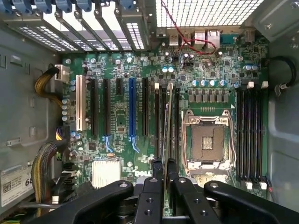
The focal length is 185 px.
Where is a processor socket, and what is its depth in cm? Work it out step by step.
Pixel: (207, 142)
Endpoints: (209, 115), (209, 169)
Span in the image = 169 - 115 = 54 px
Actual span ≈ 8.2 cm
Depth = focal length * actual span / span in the image = 185 * 8.2 / 54 = 28.1 cm
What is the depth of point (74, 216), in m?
0.074
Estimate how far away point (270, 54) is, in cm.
27.0
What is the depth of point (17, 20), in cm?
18.7
